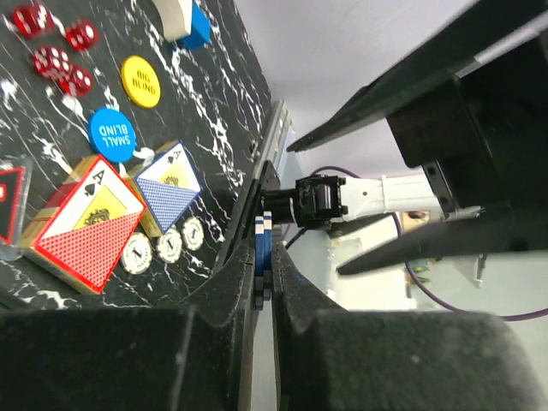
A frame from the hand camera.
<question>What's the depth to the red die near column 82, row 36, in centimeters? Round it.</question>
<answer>27 centimeters</answer>
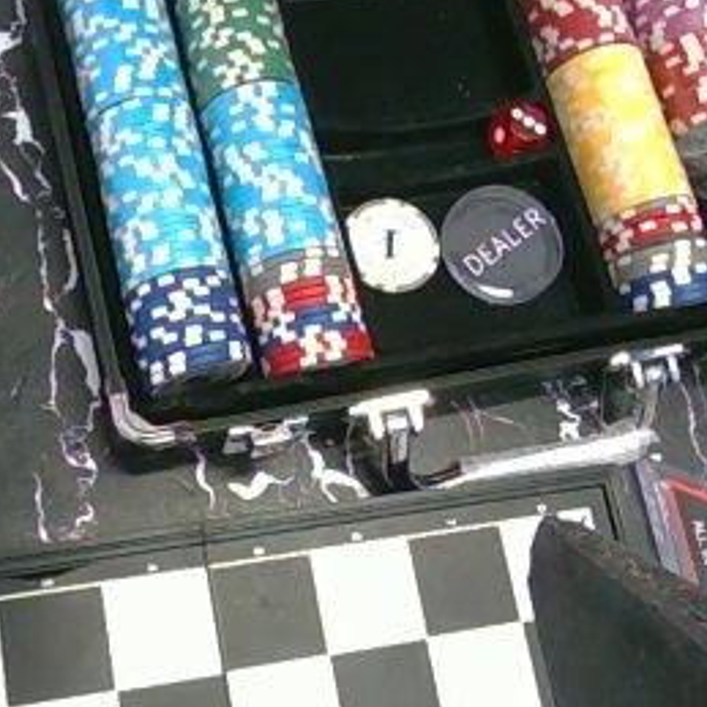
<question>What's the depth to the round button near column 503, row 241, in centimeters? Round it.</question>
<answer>43 centimeters</answer>
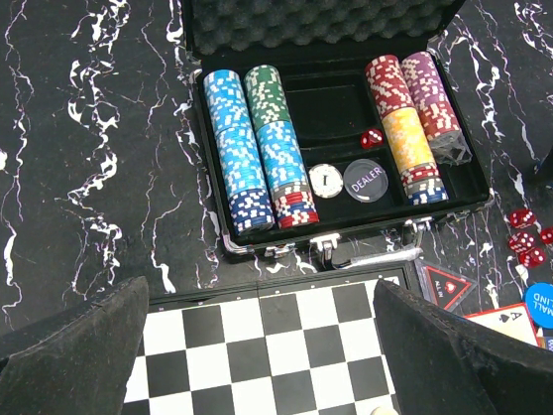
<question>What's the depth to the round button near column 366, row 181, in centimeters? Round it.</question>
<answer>43 centimeters</answer>
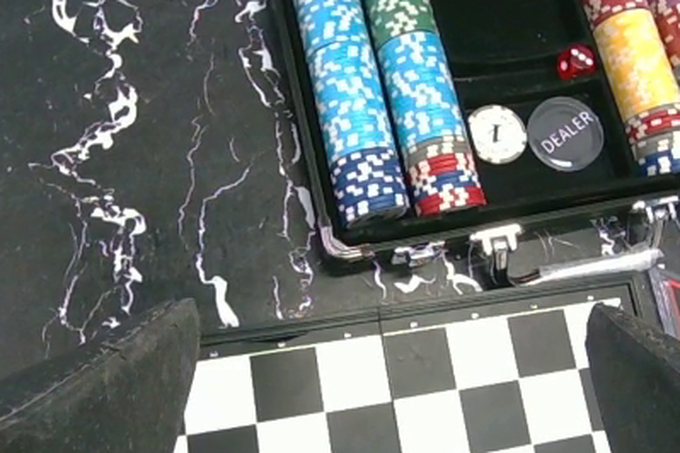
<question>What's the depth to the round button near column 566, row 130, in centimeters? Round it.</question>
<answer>43 centimeters</answer>
